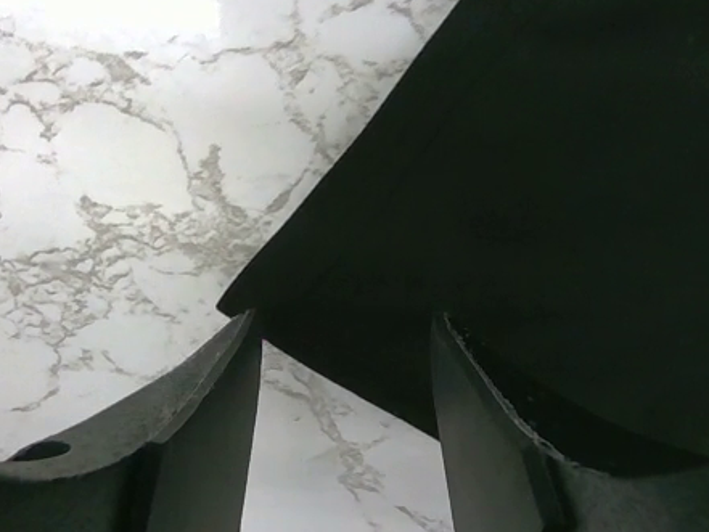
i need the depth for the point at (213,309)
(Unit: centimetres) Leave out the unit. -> 16.7
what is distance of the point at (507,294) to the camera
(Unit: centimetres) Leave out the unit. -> 16.3
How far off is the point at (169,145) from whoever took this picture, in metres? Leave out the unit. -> 0.144
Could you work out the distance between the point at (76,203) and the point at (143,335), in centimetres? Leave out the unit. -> 4.0
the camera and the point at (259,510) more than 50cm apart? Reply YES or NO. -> NO
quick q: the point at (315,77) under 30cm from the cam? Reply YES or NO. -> YES
